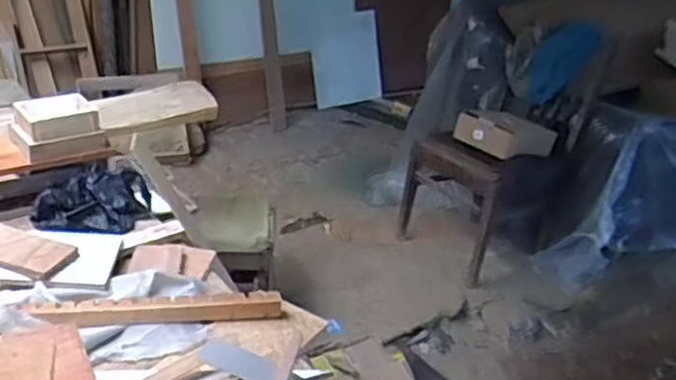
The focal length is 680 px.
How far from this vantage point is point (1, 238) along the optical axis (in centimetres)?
130.2

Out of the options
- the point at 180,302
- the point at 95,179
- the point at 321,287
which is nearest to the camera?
the point at 180,302

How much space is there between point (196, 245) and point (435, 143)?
1.562 metres

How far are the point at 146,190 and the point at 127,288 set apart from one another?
0.393 meters

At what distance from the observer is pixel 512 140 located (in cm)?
261.8

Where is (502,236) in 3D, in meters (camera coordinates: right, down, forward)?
(0.618, 0.187, 2.759)

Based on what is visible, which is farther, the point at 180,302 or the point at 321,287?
the point at 321,287

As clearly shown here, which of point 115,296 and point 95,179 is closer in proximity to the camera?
point 115,296

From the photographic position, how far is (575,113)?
2.753 metres

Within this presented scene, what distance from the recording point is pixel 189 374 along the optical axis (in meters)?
1.026

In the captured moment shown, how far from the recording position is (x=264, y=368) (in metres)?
1.033

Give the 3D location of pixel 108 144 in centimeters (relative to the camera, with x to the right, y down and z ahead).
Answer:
(-55.2, -11.0, 159.7)

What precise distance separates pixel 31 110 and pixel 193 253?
539mm

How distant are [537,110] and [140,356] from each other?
84.72 inches

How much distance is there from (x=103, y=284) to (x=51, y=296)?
102 mm

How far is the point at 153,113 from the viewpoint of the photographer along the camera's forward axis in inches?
80.39

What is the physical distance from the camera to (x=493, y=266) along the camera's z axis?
2.711 meters

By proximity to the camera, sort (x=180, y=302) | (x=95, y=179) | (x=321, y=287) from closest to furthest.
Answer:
(x=180, y=302) → (x=95, y=179) → (x=321, y=287)

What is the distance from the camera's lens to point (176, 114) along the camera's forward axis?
2068mm

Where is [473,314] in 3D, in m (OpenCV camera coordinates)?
(0.494, 0.470, 2.626)

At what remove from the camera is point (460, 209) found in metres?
2.790

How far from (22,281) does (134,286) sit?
0.703ft
